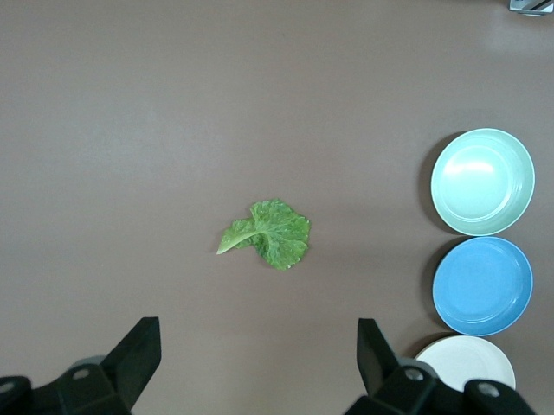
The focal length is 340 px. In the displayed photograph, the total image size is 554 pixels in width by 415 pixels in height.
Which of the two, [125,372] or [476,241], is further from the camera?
[476,241]

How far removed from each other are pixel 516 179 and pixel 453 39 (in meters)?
0.287

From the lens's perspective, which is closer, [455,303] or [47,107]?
[47,107]

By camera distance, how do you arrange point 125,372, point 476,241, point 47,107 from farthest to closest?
1. point 476,241
2. point 47,107
3. point 125,372

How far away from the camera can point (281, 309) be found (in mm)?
643

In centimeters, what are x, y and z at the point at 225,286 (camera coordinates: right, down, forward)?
(-10.2, 14.2, 63.3)

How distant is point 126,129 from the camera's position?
23.27 inches

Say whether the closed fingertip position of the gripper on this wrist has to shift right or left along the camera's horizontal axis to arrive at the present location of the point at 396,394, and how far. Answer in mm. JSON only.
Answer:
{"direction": "right", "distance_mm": 43}

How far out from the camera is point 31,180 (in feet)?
1.939

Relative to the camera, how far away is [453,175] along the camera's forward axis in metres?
0.626

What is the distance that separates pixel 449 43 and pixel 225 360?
28.64 inches

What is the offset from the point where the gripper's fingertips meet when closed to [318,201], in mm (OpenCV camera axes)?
(83, -81, 461)

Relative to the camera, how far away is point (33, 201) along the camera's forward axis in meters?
0.595

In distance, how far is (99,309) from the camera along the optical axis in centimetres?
62.3

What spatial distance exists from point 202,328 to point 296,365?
0.197 m

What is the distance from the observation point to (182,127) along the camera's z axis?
0.596 m

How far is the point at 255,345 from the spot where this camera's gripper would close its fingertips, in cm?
52.4

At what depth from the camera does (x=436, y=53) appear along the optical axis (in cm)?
60.8

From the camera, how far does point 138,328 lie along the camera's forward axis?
137 millimetres

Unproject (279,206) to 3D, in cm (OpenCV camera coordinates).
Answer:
(-0.1, -0.9, 61.7)

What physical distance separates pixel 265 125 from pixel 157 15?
0.261m

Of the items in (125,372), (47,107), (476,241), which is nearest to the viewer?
(125,372)

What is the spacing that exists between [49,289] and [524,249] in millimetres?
911

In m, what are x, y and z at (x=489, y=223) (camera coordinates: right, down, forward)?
(0.398, 0.023, 0.633)

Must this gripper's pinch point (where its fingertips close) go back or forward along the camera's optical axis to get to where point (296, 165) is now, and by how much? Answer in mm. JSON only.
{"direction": "forward", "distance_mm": 451}

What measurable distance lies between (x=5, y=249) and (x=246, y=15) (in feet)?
1.969
